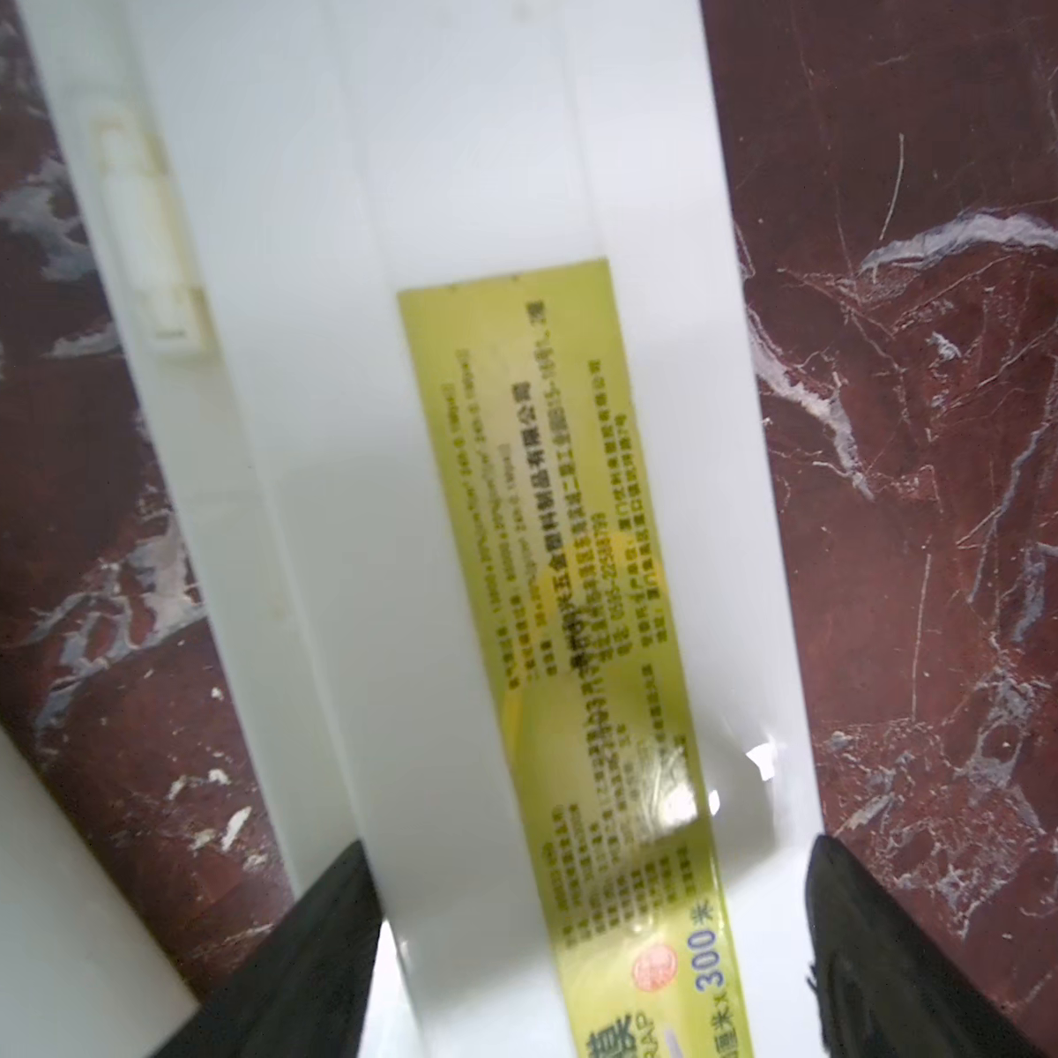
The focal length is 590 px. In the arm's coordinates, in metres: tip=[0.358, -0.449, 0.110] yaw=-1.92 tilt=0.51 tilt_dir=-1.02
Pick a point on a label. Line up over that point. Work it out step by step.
Label: at (514, 339)
Where the gripper would land: (591, 862)
Offset right in the image ≈ -0.013 m
Offset up in the image ≈ 0.075 m
Image right, in the arm's axes = (cos(yaw), sin(yaw)) = (cos(-1.92), sin(-1.92)) = (-0.342, -0.940)
Image up, in the arm's axes = (-sin(yaw), cos(yaw)) = (0.940, -0.342)
Move = offset right × image right + offset up × image up = -0.013 × (-0.342, -0.940) + 0.075 × (0.940, -0.342) = (0.075, -0.013) m
New position = tip + move = (0.358, -0.449) + (0.075, -0.013) = (0.433, -0.462) m
Length of the move = √(0.075² + (-0.013)²) = 0.076 m
Lined up before the move (within 0.02 m)? 0.076 ≥ 0.02, so no
